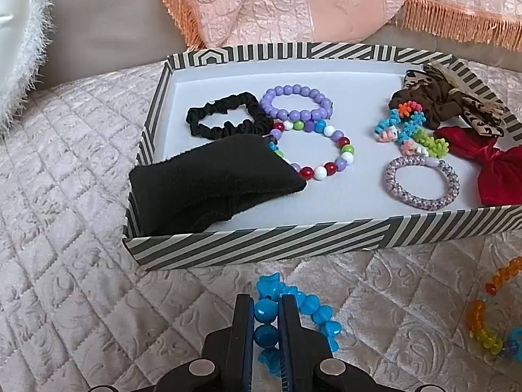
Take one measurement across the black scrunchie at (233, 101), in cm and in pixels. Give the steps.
Physical size ≈ 6.8 cm
Edge pixels: (185, 120), (266, 112)
Apparent size = √((266 − 185)² + (120 − 112)²) = 81 px
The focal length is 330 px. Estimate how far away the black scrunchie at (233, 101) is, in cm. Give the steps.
Depth = focal length × physical size / apparent size = 330 × 6.8 / 81 = 27.7 cm
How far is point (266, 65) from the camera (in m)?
0.31
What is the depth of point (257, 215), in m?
0.21
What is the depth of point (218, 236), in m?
0.17
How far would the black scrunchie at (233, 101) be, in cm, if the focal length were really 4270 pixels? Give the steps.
Depth = focal length × physical size / apparent size = 4270 × 6.8 / 81 = 358.5 cm
